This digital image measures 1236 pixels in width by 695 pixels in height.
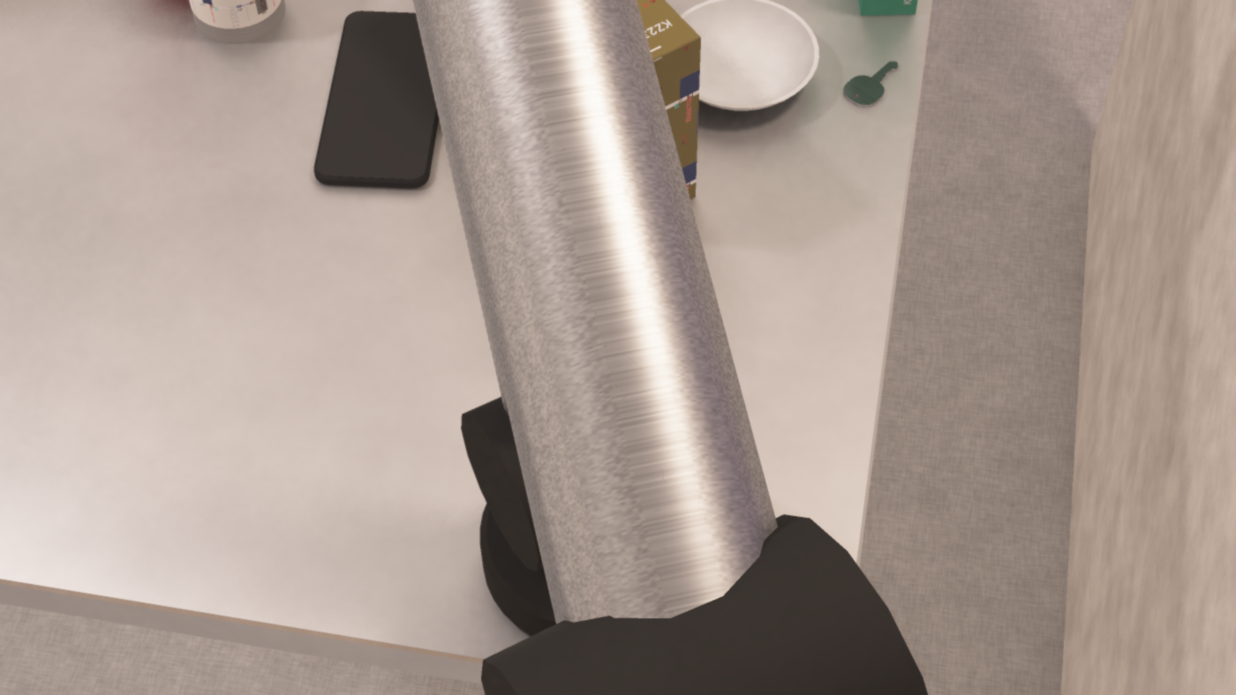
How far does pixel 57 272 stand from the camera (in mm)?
1221

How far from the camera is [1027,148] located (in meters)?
2.45

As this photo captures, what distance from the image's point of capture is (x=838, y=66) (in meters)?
1.32

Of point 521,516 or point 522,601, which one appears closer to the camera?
point 521,516

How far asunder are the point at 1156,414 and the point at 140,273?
35.20 inches

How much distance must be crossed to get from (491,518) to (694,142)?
28.8cm

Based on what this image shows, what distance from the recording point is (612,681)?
0.50 m

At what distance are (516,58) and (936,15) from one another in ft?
6.93

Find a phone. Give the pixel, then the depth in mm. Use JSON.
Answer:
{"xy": [379, 106], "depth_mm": 1293}

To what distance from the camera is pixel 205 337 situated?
1.19 metres

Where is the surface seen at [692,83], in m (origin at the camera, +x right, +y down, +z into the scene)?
(0.045, -0.160, 1.163)

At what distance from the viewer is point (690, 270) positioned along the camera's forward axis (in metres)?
0.56

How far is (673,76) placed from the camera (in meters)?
1.15

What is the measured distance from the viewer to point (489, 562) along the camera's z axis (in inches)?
41.55

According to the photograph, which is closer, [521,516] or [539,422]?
[539,422]

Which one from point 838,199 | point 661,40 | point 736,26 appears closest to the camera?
point 661,40

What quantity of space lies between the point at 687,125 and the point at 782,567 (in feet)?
2.28

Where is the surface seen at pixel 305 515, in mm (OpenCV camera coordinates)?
(-181, 97, 1113)
